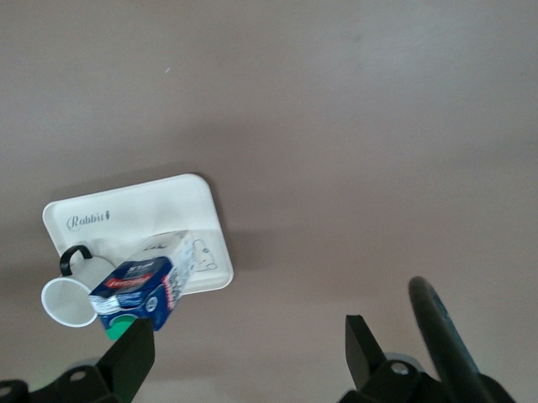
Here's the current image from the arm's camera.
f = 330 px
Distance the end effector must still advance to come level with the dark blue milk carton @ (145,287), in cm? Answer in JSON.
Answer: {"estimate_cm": 22.5}
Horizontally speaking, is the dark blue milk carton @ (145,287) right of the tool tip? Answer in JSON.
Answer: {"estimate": false}
